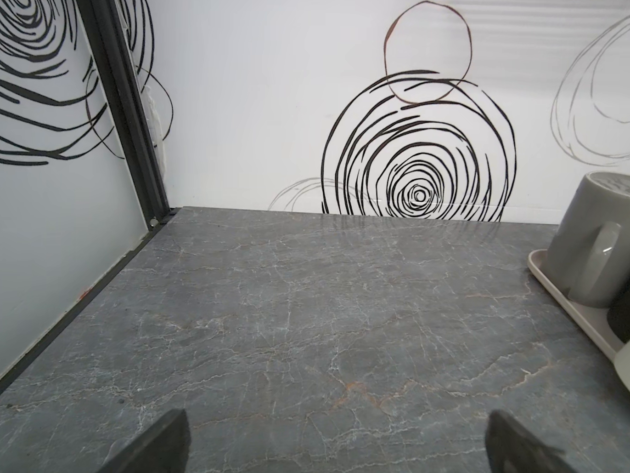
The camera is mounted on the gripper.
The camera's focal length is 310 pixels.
1. What is the depth value of the spot at (x=377, y=54)?
That's 43.3 centimeters.
2. depth of the spot at (x=247, y=242)
Roughly 41.5 centimeters from the viewpoint.
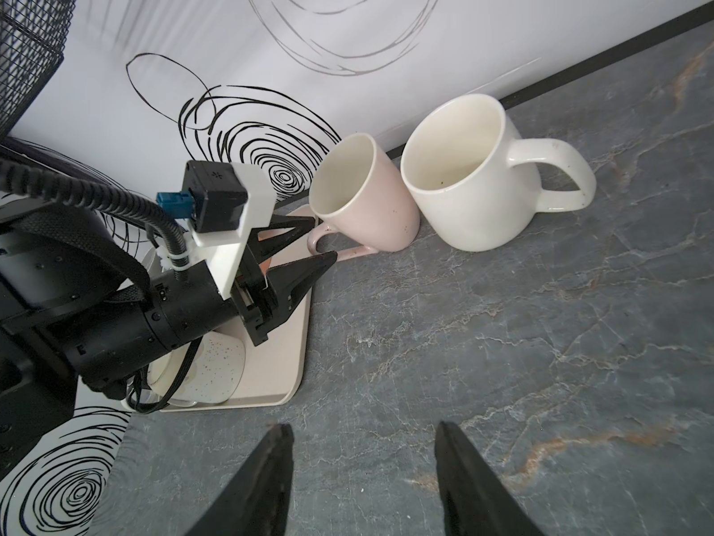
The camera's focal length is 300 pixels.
3. What is the depth value of the spot at (x=191, y=28)?
That's 34.7 centimeters.
4. depth of the spot at (x=103, y=195)
Roughly 12.8 centimeters from the viewpoint.
